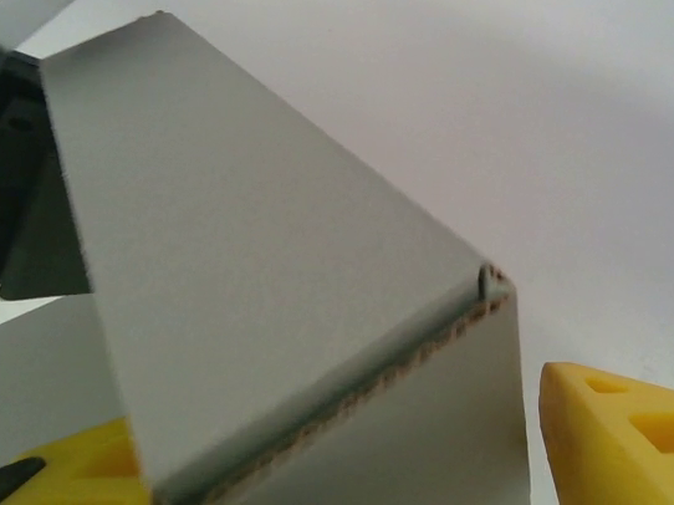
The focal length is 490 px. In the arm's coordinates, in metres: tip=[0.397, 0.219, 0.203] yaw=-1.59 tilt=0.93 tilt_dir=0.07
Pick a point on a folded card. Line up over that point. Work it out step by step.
Folded card: at (263, 280)
Going straight down, the gripper lands at: (394, 390)
Error right in the image ≈ -0.012 m
Error up in the image ≈ 0.009 m
Image right, in the arm's axes = (cos(yaw), sin(yaw)) = (cos(-1.59), sin(-1.59)) = (-0.019, -1.000)
Image up, in the arm's axes = (-sin(yaw), cos(yaw)) = (1.000, -0.019)
Move = error right × image right + error up × image up = -0.012 × (-0.019, -1.000) + 0.009 × (1.000, -0.019) = (0.009, 0.012) m
Goal = tip + move = (0.397, 0.219) + (0.009, 0.012) = (0.406, 0.231) m
Length of the move = √(0.009² + 0.012²) = 0.015 m
Lined up before moving (within 0.02 m)? 0.015 < 0.02, so yes
